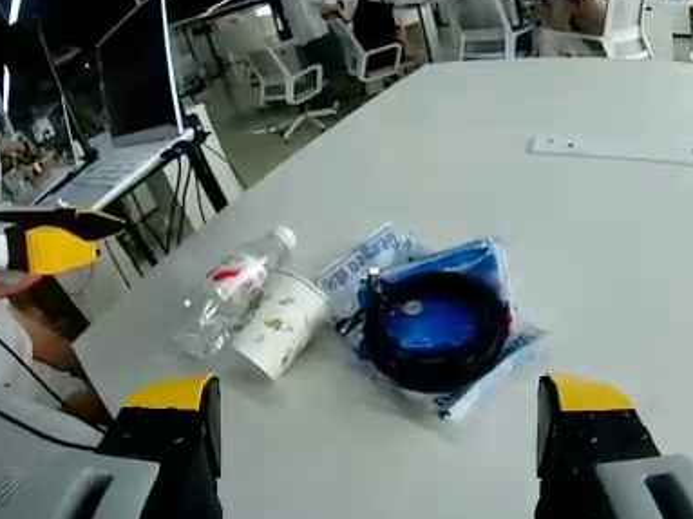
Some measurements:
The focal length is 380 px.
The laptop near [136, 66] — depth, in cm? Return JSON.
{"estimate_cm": 53.8}

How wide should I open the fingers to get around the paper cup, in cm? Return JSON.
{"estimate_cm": 5.3}

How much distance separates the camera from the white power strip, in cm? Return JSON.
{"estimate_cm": 48.3}

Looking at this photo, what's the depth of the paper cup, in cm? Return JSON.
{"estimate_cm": 28.7}

